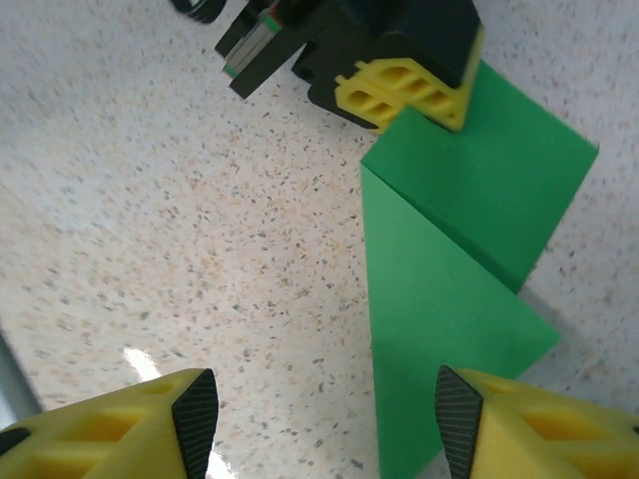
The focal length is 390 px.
To be aimed dead at the green paper at pixel (495, 184), I should move in my camera view up.
Counting only the direction the gripper points, the green paper at pixel (495, 184) is ahead of the jaw tips by 11.2 cm.
Compared with the fingertips, the green paper at pixel (495, 184) sits off to the side by 8.2 cm right.
